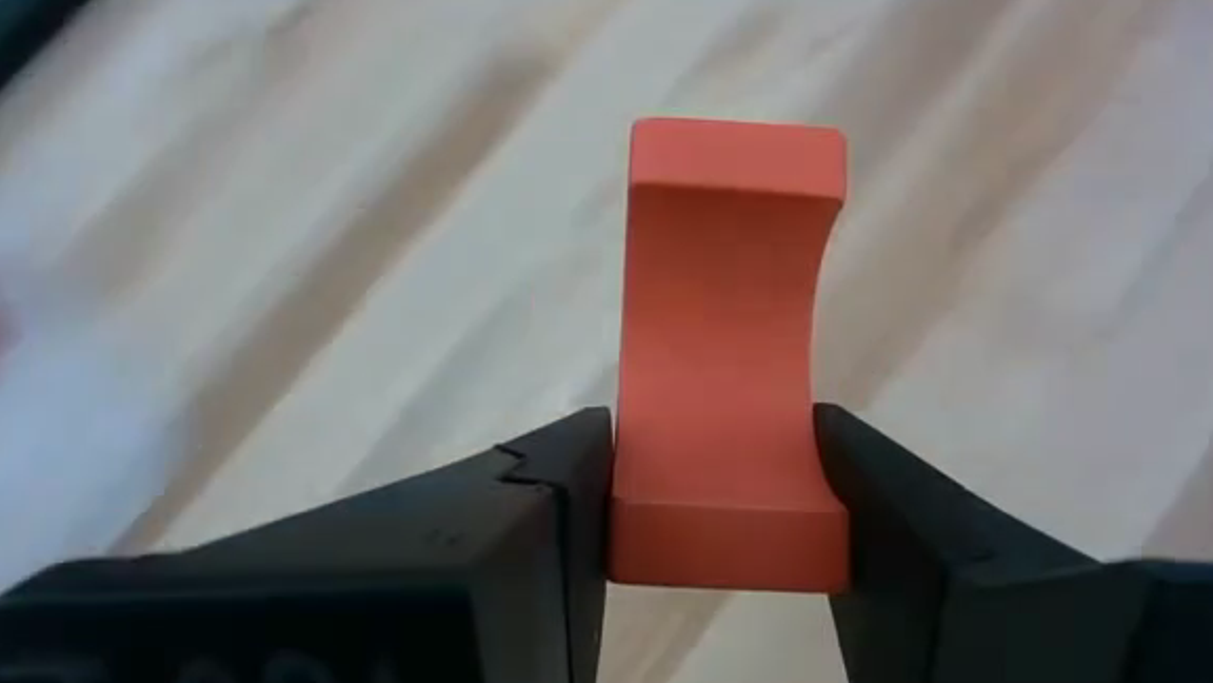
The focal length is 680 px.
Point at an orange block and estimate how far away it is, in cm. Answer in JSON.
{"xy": [727, 509], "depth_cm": 8.7}
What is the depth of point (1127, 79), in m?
0.25
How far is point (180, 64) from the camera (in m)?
0.32
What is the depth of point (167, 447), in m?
0.27
